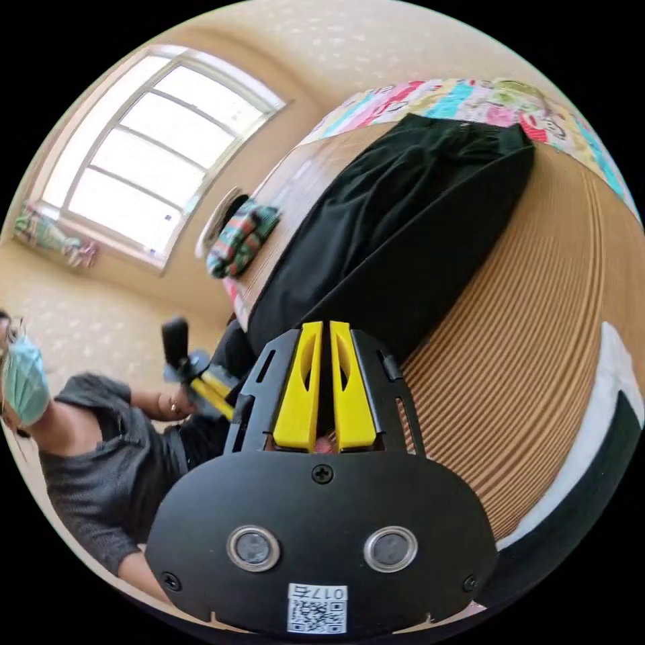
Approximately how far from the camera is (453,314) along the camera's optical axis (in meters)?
0.191

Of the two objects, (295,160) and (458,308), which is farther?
(295,160)

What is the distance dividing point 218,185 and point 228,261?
47.96 inches

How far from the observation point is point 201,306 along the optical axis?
1.603 metres

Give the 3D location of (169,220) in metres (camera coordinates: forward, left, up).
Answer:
(1.140, 1.313, 0.930)

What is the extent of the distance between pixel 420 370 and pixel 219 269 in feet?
1.982

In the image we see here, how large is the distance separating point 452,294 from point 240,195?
2.773 feet

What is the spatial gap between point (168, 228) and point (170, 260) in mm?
295

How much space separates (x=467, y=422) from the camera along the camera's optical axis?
14.9 cm

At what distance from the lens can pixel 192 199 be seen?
3.761ft

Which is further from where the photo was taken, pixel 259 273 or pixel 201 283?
pixel 201 283

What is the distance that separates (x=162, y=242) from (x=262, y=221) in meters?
1.427

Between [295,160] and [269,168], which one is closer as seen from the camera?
[295,160]

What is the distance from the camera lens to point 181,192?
108.6cm

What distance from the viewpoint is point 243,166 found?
3.640 feet

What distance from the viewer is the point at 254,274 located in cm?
54.3

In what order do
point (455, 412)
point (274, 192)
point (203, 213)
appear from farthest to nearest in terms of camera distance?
point (203, 213) > point (274, 192) > point (455, 412)

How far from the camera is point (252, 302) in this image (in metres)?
0.489

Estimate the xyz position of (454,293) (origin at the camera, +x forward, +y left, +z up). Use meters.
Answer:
(0.187, -0.155, 0.041)

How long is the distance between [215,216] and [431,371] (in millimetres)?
899

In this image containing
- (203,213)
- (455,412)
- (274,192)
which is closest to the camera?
(455,412)

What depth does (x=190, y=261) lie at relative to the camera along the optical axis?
1343mm

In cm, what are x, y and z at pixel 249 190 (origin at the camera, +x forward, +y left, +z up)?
(125.2, 60.4, 115.0)
